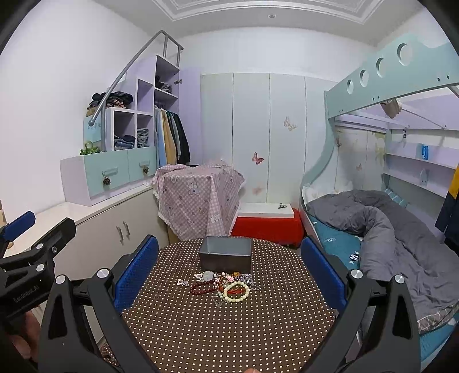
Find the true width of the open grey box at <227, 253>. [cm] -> Somewhere near 14.1 cm.
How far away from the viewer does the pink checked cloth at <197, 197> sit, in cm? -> It's about 127.6 cm away.
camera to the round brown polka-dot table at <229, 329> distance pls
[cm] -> Its depth is about 27.4 cm.
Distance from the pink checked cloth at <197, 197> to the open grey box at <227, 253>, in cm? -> Roughly 86.0 cm.
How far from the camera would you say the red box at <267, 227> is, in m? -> 1.651 m.
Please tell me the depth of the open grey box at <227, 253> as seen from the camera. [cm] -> Approximately 45.0 cm.
